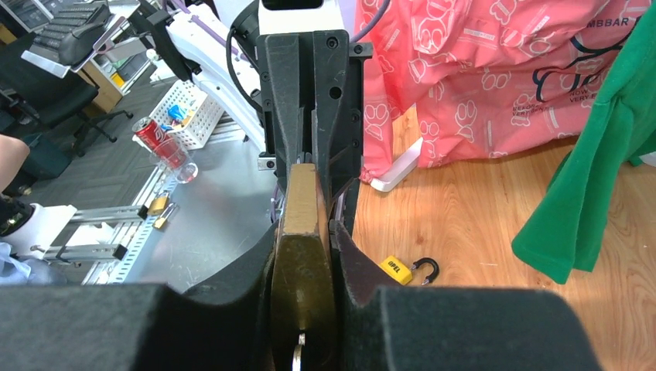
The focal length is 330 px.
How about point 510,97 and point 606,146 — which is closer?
point 606,146

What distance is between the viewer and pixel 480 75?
0.482 meters

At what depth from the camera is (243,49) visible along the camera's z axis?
320mm

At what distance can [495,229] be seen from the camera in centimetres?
50.0

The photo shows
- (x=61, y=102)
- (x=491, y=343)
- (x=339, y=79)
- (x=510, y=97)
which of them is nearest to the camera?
(x=491, y=343)

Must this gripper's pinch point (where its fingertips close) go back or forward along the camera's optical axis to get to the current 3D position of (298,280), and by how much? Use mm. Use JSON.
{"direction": "back", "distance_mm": 67}

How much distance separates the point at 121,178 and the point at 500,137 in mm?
2921

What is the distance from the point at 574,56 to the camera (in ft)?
1.358

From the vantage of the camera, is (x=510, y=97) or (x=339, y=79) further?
(x=510, y=97)

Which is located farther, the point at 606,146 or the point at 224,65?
the point at 224,65

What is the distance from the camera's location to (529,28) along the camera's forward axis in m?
0.381

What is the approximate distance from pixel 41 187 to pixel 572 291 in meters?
4.029

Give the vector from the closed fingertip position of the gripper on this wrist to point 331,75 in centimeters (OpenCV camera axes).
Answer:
(1.0, -8.6, 5.4)

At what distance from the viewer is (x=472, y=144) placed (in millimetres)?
534

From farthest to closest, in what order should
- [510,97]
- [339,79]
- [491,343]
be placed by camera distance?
[510,97]
[339,79]
[491,343]

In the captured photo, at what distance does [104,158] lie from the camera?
304.8cm

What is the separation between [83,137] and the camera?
3.408 m

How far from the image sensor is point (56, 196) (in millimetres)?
2883

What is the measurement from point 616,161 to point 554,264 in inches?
4.19

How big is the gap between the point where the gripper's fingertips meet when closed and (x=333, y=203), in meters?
0.057

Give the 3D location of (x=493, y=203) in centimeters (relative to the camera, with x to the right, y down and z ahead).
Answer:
(27.0, 3.2, 53.0)

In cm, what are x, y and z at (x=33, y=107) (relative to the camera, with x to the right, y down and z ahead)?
(-255.1, -67.1, 289.0)

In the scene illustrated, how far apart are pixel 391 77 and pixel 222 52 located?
0.770ft

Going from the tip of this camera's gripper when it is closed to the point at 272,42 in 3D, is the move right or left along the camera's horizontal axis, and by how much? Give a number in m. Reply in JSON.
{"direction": "left", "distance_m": 0.027}

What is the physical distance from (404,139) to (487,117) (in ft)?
0.607

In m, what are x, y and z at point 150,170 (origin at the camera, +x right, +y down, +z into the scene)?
(-1.381, -0.104, 2.624)

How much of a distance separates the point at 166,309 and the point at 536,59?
0.515 metres
